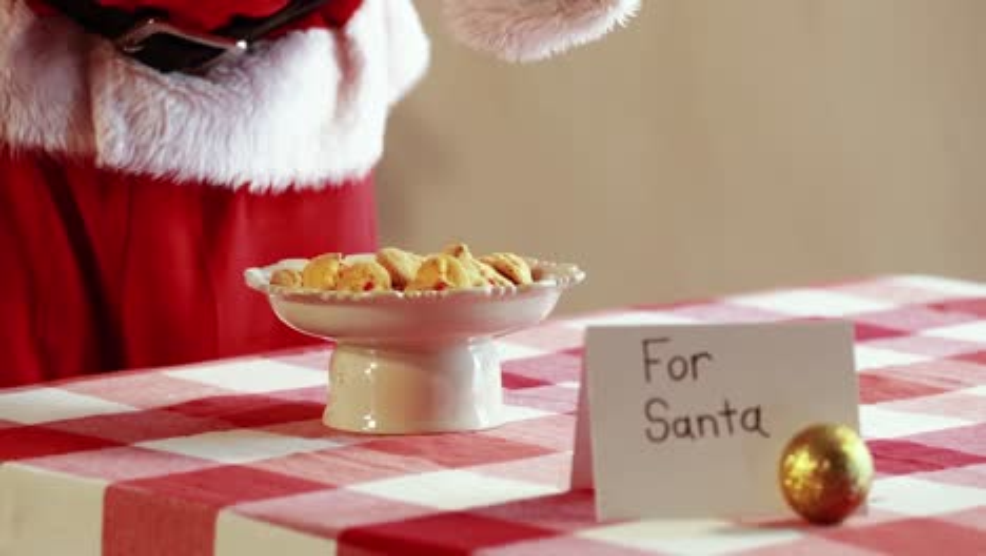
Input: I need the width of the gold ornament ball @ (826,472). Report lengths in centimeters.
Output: 5.1 centimeters
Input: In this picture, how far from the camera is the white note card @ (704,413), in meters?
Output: It's roughly 1.760 meters from the lens.
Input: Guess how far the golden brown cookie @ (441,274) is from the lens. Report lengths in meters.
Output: 1.957 meters from the camera.
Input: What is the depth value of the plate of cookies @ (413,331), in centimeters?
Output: It's roughly 195.1 centimeters from the lens.
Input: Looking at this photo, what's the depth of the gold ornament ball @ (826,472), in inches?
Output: Roughly 67.4 inches.
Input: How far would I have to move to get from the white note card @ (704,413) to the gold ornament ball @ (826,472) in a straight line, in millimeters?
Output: I'd say 81 millimeters.
